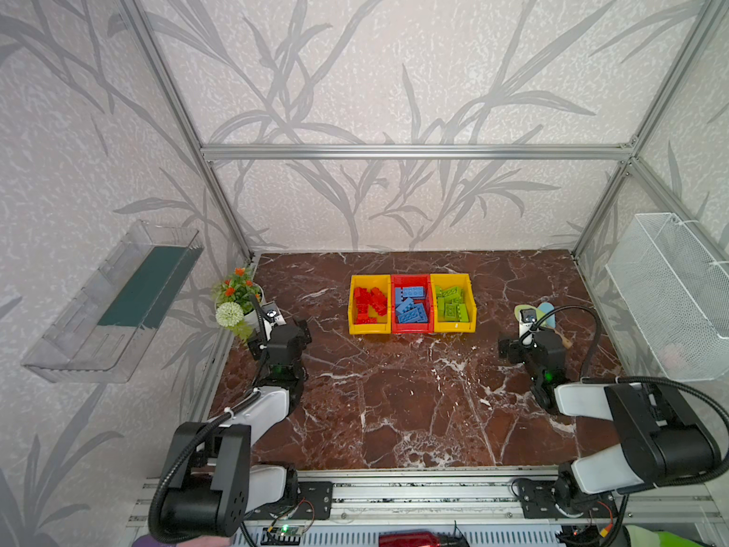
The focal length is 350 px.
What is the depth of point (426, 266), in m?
1.199
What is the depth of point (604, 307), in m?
1.136
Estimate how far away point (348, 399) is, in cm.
89.8
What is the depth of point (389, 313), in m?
0.985
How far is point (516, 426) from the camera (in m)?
0.853
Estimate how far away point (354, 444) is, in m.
0.827
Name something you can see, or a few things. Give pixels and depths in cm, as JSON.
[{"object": "green lego long", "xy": [447, 310], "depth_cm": 104.4}, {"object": "blue lego near bins", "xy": [407, 292], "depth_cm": 107.9}, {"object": "red middle bin", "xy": [399, 281], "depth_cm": 111.2}, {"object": "red lego", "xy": [364, 298], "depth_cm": 104.0}, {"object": "blue lego tilted", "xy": [409, 311], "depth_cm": 103.6}, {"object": "white wire basket", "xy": [703, 326], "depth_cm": 62.6}]
